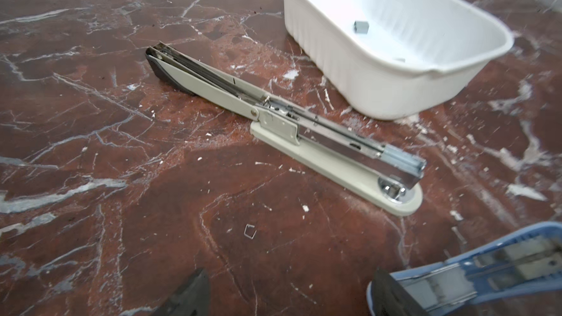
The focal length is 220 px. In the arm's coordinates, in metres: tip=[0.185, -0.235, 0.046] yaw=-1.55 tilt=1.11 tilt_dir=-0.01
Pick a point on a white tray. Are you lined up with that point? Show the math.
White tray: pixel (348, 67)
Going straight down, the gripper lands at: (283, 296)
Gap right in the image ≈ 0.057 m
Gap up in the image ≈ 0.166 m
Image right, in the arm's axes = (cos(yaw), sin(yaw)) = (cos(-1.55), sin(-1.55)) = (0.021, -1.000)
Image up, in the arm's axes = (-sin(yaw), cos(yaw)) = (1.000, 0.021)
Move = gap right * image right + gap up * image up = 0.057 * (0.021, -1.000) + 0.166 * (1.000, 0.021) = (0.167, -0.054) m
New position = tip + move = (0.185, -0.235) + (0.167, -0.054) = (0.352, -0.289) m
Distance to move = sqrt(0.167^2 + (-0.054)^2) = 0.176 m
Lined up (within 0.02 m)? 0.176 >= 0.02, so no
